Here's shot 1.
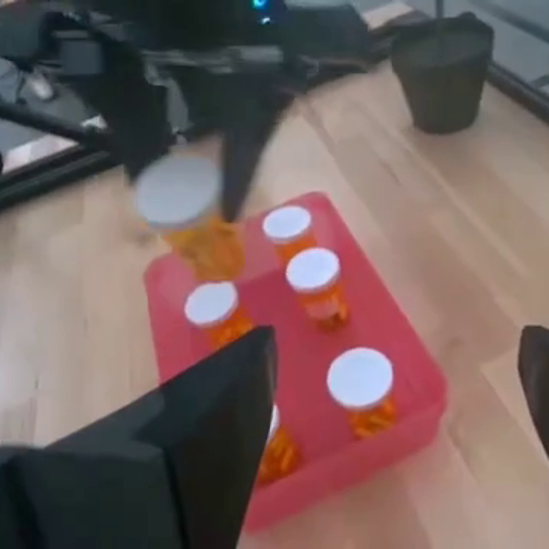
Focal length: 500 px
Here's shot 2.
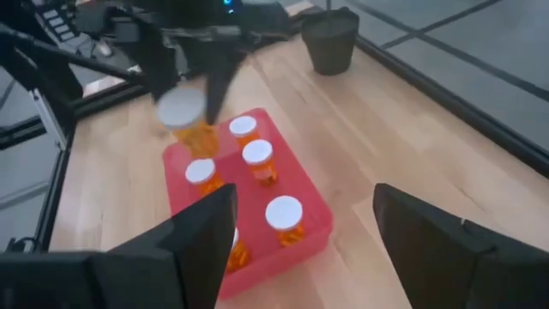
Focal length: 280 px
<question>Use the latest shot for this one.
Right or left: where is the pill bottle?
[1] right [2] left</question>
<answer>2</answer>
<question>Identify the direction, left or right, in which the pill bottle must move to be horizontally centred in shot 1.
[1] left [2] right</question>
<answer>2</answer>
